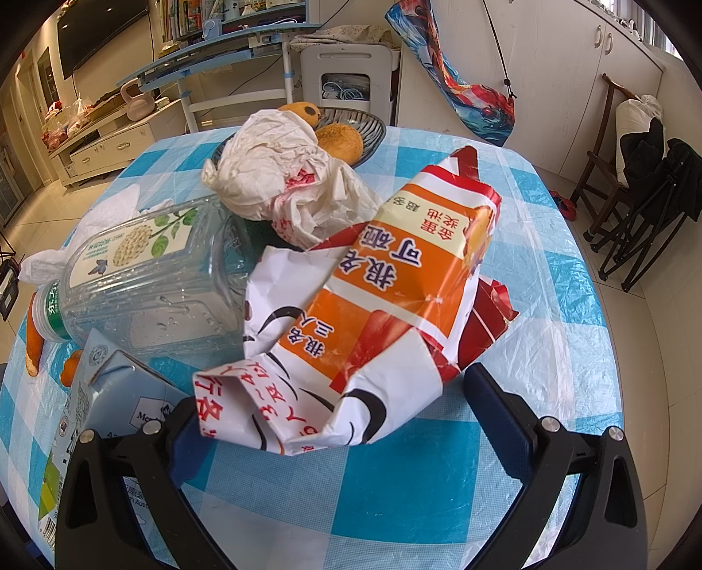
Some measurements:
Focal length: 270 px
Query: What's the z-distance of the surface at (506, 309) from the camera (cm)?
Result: It's roughly 9.0 cm from the lens.
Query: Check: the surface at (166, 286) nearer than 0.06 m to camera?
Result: no
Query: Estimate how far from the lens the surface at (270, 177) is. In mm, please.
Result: Around 99 mm.
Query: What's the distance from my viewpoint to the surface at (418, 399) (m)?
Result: Its depth is about 0.072 m.
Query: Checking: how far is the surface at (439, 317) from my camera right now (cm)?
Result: It's roughly 7.5 cm from the lens.
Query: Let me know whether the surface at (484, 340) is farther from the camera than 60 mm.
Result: yes
